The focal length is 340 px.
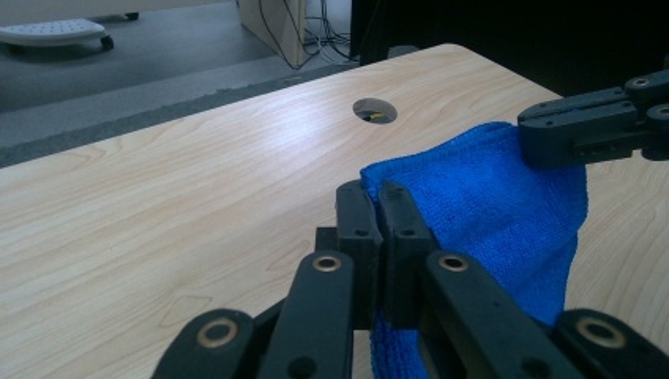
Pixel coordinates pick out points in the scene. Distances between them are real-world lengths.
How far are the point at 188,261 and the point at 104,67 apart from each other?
1.539 m

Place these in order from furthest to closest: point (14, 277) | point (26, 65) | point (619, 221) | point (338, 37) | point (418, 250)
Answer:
point (338, 37) → point (26, 65) → point (619, 221) → point (14, 277) → point (418, 250)

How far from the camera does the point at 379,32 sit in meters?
1.249

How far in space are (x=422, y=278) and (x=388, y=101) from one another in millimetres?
344

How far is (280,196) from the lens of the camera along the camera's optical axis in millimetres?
274

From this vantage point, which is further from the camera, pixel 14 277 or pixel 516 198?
pixel 14 277

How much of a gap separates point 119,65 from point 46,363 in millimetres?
1568

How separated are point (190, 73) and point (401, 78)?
4.148 feet

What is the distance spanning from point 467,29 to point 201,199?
0.994 metres

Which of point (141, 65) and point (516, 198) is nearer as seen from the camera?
point (516, 198)

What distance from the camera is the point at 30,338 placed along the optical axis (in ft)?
0.604

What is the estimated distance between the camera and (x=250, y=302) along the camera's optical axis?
211mm

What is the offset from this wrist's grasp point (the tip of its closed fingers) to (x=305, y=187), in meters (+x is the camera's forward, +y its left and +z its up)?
(0.171, 0.034, 0.010)

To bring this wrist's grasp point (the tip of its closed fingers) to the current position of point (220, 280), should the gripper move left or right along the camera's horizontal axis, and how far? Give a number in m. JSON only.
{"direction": "left", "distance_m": 0.083}

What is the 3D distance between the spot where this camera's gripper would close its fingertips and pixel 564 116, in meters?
0.102

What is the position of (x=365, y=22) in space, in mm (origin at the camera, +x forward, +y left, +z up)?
(1296, -115, 633)

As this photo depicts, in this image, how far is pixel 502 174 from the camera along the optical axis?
0.151 metres

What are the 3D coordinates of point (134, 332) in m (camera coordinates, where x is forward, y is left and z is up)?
(0.192, 0.113, -0.081)

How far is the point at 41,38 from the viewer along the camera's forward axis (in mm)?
1315

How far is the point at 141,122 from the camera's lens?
1.186 m

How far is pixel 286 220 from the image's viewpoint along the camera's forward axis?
258mm

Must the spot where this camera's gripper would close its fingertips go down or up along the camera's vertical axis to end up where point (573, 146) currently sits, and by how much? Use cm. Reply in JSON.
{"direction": "up", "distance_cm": 2.6}

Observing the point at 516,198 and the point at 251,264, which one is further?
the point at 251,264

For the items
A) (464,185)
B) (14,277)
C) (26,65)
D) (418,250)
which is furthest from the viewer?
(26,65)

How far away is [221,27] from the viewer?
5.792 ft

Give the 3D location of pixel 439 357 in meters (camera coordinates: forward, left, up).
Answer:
(0.067, -0.021, -0.033)

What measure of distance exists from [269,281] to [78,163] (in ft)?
0.626
